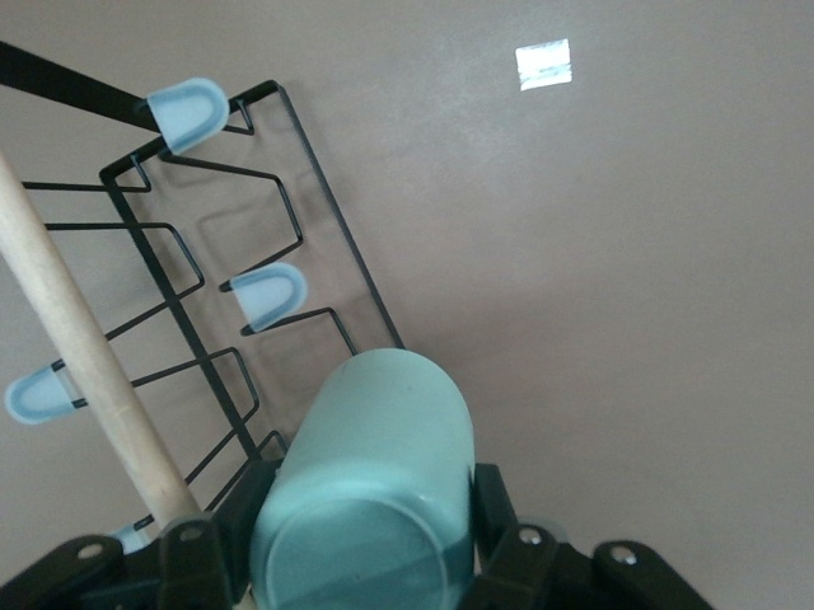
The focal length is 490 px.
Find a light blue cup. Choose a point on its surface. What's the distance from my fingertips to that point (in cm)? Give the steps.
Where the fingertips would meet: at (377, 486), depth ~ 16.4 cm
Light blue cup: at (363, 526), depth ~ 11.8 cm
Ahead = object depth - fingertip depth = 11.8 - 16.4 = -4.6 cm
Right of the fingertips ~ -0.1 cm
Down from the fingertips ~ -0.7 cm
Straight-line distance = sqrt(ahead**2 + right**2 + down**2) = sqrt((-4.6)**2 + (-0.1)**2 + (-0.7)**2) = 4.7 cm
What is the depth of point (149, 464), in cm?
14.5
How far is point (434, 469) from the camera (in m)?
0.13
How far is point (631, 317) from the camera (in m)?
0.32
